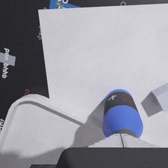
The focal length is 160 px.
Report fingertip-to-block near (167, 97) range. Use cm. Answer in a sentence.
Right now, the block near (167, 97) is 14.7 cm from the gripper tips.

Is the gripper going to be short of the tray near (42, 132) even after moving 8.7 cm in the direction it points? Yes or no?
Yes

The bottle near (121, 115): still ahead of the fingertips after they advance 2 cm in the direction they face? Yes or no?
Yes

